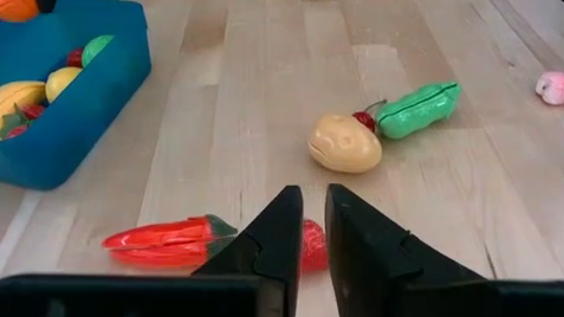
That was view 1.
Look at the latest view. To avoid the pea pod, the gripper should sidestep left.
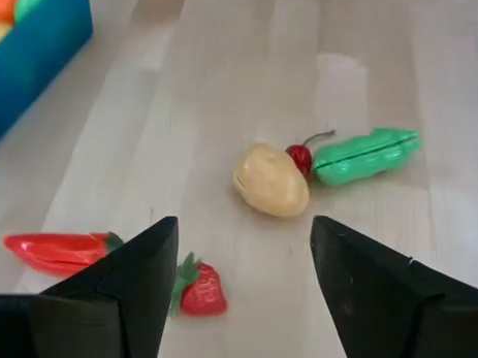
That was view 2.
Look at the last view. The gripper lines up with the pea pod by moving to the right.
